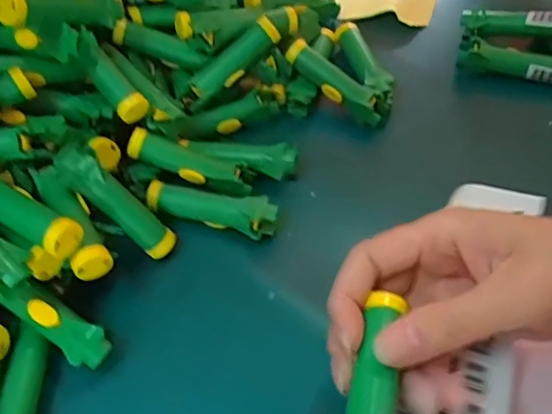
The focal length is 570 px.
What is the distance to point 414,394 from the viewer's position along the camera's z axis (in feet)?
0.749

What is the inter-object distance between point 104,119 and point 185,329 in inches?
5.65

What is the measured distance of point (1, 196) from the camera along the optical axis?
290mm

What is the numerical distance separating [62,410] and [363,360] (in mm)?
171

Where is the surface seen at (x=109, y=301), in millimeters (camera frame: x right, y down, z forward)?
(-95, 54, 325)

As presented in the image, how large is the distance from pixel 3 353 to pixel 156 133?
0.507 ft

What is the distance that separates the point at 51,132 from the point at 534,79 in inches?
13.15

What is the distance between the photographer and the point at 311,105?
1.350ft

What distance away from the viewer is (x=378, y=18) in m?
0.463

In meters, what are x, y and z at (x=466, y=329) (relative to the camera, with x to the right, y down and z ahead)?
(0.073, 0.047, 0.219)

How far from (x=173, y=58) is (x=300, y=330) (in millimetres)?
210

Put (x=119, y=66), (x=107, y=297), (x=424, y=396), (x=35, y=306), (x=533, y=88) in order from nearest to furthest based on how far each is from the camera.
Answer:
(x=424, y=396), (x=35, y=306), (x=107, y=297), (x=119, y=66), (x=533, y=88)

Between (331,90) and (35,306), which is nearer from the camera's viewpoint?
(35,306)

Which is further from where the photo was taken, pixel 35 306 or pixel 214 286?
pixel 214 286

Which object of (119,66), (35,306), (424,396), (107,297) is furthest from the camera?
(119,66)

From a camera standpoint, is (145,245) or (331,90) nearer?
(145,245)

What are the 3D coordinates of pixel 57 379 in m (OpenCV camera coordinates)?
(-0.116, 0.091, 0.302)

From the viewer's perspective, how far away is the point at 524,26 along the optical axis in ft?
1.395

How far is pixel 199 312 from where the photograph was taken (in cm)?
33.9

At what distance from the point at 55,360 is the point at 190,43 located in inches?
8.96

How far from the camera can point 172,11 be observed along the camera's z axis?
1.346ft

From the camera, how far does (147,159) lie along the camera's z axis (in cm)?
36.2

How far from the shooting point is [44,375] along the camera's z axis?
0.295m
